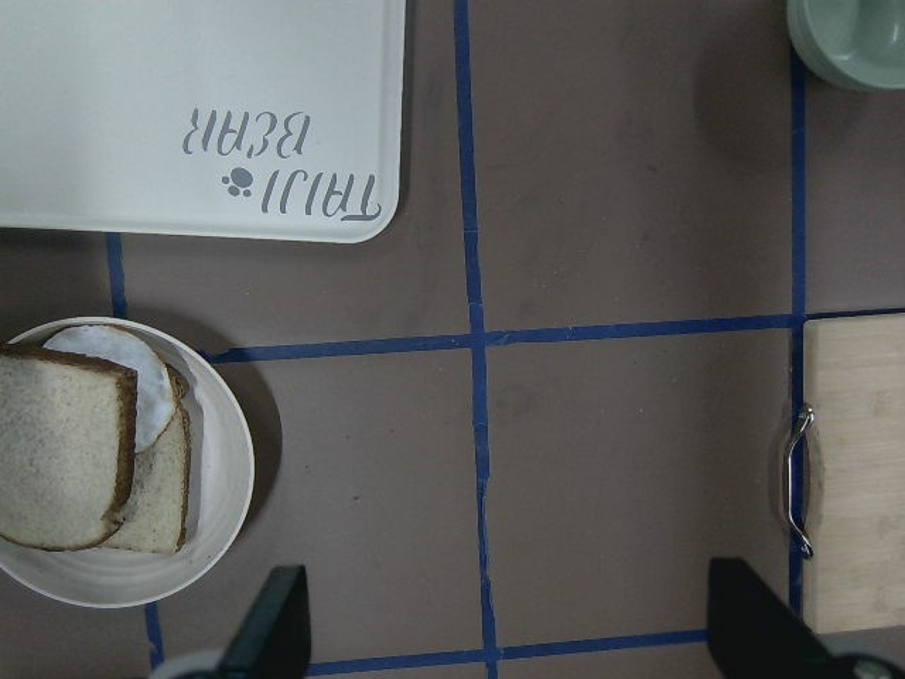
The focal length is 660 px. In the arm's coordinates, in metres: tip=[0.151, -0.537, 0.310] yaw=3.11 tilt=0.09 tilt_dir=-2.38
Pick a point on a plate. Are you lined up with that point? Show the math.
Plate: at (99, 576)
Going straight down, the gripper lands at: (446, 401)
Offset right in the image: about -0.245 m
Offset up in the image: about -0.117 m
Image right, in the arm's axes = (cos(yaw), sin(yaw)) = (cos(3.11), sin(3.11)) = (-1.000, 0.032)
Image up, in the arm's axes = (-sin(yaw), cos(yaw)) = (-0.032, -1.000)
Move = offset right * image right + offset up * image up = -0.245 * (-1.000, 0.032) + (-0.117) * (-0.032, -1.000) = (0.249, 0.109) m
Goal = tip + move = (0.151, -0.537) + (0.249, 0.109) = (0.400, -0.428) m
Length of the move = sqrt(0.249^2 + 0.109^2) = 0.272 m
Lined up (within 0.02 m)? 0.272 >= 0.02, so no
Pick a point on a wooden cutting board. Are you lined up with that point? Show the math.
Wooden cutting board: at (853, 354)
Going straight down, the gripper lands at: (446, 401)
Offset right in the image: about 0.293 m
Offset up in the image: about 0.027 m
Image right, in the arm's axes = (cos(yaw), sin(yaw)) = (cos(3.11), sin(3.11)) = (-1.000, 0.032)
Image up, in the arm's axes = (-sin(yaw), cos(yaw)) = (-0.032, -1.000)
Move = offset right * image right + offset up * image up = 0.293 * (-1.000, 0.032) + 0.027 * (-0.032, -1.000) = (-0.294, -0.018) m
Goal = tip + move = (0.151, -0.537) + (-0.294, -0.018) = (-0.143, -0.555) m
Length of the move = sqrt((-0.294)^2 + (-0.018)^2) = 0.295 m
Lined up (within 0.02 m)? 0.295 >= 0.02, so no
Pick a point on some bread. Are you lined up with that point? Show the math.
Bread: at (67, 403)
Going straight down, the gripper lands at: (446, 401)
Offset right in the image: about -0.238 m
Offset up in the image: about 0.011 m
Image right, in the arm's axes = (cos(yaw), sin(yaw)) = (cos(3.11), sin(3.11)) = (-1.000, 0.032)
Image up, in the arm's axes = (-sin(yaw), cos(yaw)) = (-0.032, -1.000)
Move = offset right * image right + offset up * image up = -0.238 * (-1.000, 0.032) + 0.011 * (-0.032, -1.000) = (0.238, -0.019) m
Goal = tip + move = (0.151, -0.537) + (0.238, -0.019) = (0.389, -0.556) m
Length of the move = sqrt(0.238^2 + (-0.019)^2) = 0.239 m
Lined up (within 0.02 m)? 0.239 >= 0.02, so no
